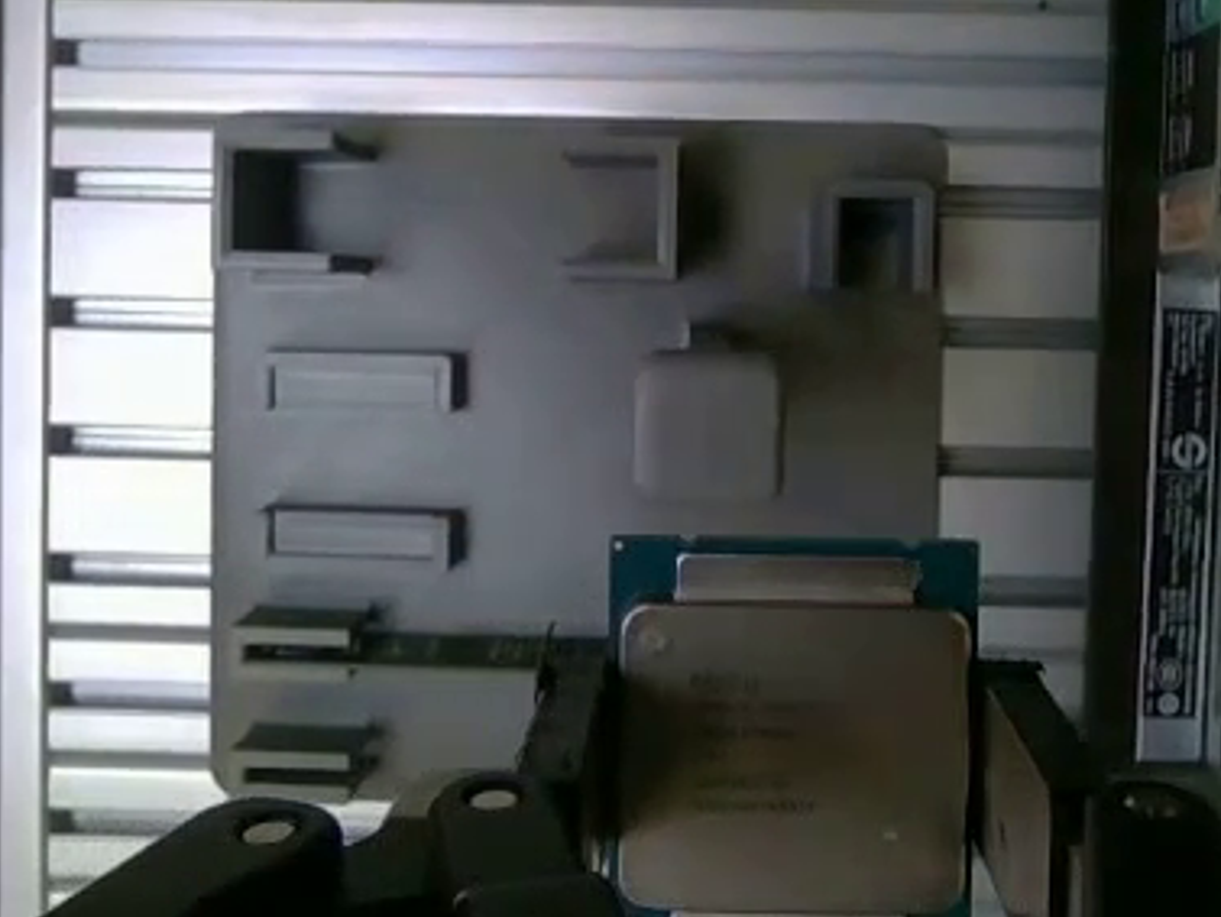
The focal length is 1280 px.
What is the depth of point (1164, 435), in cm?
36.7
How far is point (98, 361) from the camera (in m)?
0.391
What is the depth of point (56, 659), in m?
0.395
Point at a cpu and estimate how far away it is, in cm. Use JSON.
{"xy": [788, 756], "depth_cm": 15.5}
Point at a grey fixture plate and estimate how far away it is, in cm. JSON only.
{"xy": [578, 254], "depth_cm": 38.1}
